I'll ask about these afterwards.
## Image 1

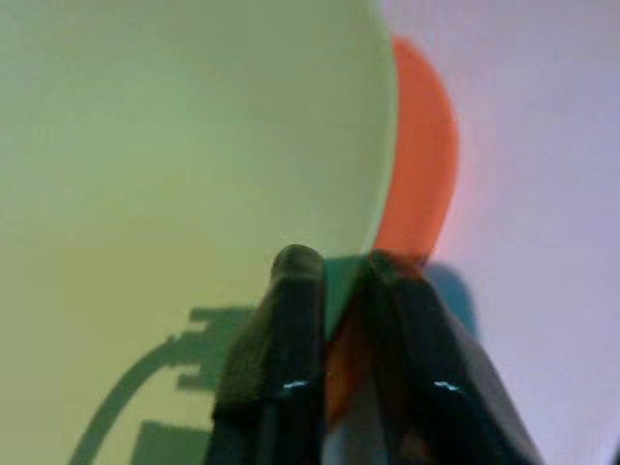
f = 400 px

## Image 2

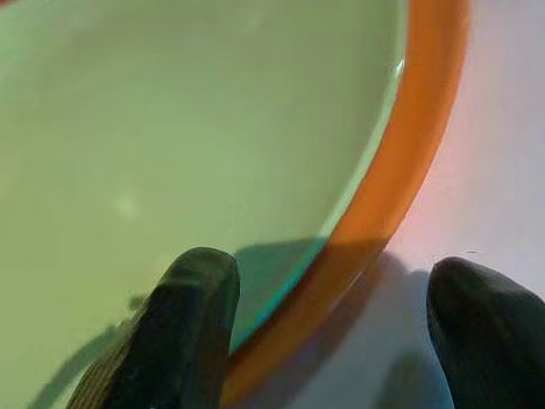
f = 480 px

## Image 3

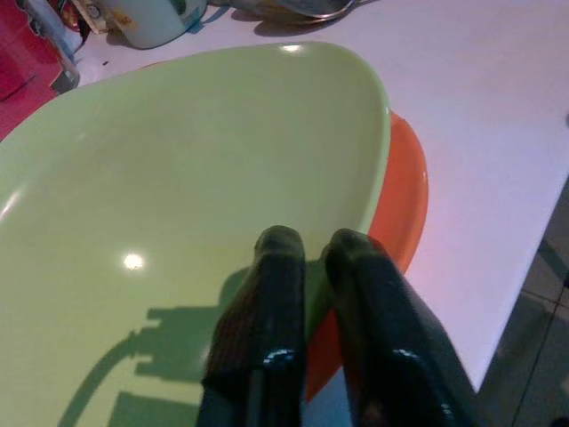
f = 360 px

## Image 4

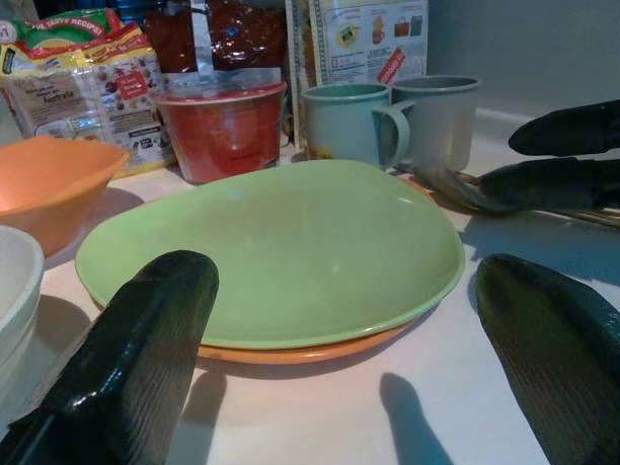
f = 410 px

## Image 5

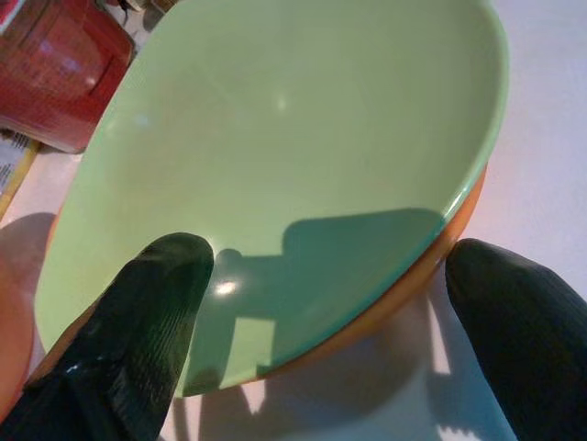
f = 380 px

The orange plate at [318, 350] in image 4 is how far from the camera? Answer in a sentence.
Looking through the camera, the orange plate at [318, 350] in image 4 is about 168 mm away.

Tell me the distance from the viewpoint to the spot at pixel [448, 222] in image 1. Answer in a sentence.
The distance from the camera to the spot at pixel [448, 222] in image 1 is 111 mm.

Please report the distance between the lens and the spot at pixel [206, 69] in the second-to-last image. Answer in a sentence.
Looking through the camera, the spot at pixel [206, 69] in the second-to-last image is about 454 mm away.

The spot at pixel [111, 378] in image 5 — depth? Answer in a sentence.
From where the picture was taken, the spot at pixel [111, 378] in image 5 is about 57 mm away.

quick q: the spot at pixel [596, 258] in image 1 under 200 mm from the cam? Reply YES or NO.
YES

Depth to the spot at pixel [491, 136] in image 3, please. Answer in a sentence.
The depth of the spot at pixel [491, 136] in image 3 is 147 mm.

